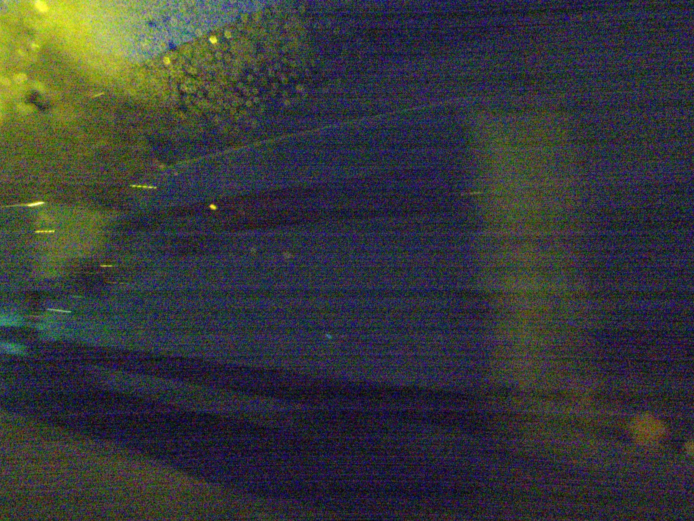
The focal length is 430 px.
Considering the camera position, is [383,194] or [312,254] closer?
[383,194]

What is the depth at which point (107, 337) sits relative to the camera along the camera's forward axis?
4.41m

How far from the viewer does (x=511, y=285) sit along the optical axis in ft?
7.80

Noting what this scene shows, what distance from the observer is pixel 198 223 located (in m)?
3.82

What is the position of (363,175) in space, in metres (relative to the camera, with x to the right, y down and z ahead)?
(0.12, -0.57, 2.98)

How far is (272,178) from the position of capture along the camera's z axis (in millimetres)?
3427

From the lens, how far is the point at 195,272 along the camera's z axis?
375cm

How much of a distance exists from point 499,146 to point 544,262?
74 cm

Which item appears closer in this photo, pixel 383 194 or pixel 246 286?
pixel 383 194

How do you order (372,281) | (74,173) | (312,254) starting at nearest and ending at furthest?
(372,281) → (312,254) → (74,173)

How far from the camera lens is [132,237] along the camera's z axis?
4329mm

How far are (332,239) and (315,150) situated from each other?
71 cm

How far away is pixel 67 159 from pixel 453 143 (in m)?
13.6

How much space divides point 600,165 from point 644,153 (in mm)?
666

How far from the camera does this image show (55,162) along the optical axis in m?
12.4

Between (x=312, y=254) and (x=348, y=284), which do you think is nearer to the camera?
(x=348, y=284)

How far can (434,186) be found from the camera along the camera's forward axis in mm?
2665

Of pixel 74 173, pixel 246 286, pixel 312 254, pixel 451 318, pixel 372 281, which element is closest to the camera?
pixel 451 318

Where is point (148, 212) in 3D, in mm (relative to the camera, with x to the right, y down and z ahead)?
(-1952, -446, 4221)

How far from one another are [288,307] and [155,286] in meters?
1.64

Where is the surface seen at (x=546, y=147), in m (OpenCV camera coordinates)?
(1.48, -0.80, 3.15)

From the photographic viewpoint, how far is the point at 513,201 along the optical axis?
8.05 ft

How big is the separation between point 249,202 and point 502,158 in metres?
2.00
